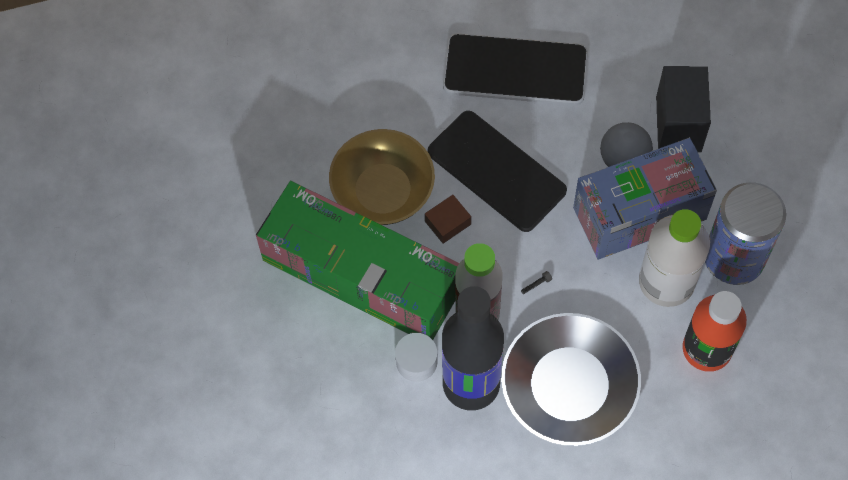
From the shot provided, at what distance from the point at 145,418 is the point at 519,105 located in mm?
537

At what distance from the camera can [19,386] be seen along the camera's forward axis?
1.653 meters

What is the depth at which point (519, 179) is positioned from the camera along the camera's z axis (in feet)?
5.680

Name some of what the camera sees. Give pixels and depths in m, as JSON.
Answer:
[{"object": "bottle", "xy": [472, 352], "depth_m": 1.493}]

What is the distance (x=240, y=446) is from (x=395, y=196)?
1.054 feet

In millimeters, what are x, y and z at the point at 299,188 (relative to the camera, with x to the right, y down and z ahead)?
(-131, -54, 1662)

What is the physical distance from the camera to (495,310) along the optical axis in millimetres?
1628

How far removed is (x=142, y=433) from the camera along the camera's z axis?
1.631 m

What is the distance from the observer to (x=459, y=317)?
1455mm

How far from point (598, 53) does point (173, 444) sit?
25.45 inches

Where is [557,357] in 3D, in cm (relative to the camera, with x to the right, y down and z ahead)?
(13.9, 12.3, 165.2)

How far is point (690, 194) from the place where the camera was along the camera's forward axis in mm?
1646

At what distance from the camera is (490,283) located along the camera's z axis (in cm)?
156.3

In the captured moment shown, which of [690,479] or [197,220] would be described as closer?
[690,479]

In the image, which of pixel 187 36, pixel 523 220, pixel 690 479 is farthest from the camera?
pixel 187 36

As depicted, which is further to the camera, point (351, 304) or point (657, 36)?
point (657, 36)

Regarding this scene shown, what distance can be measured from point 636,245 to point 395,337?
0.915ft

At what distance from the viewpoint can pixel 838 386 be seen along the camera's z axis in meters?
1.639
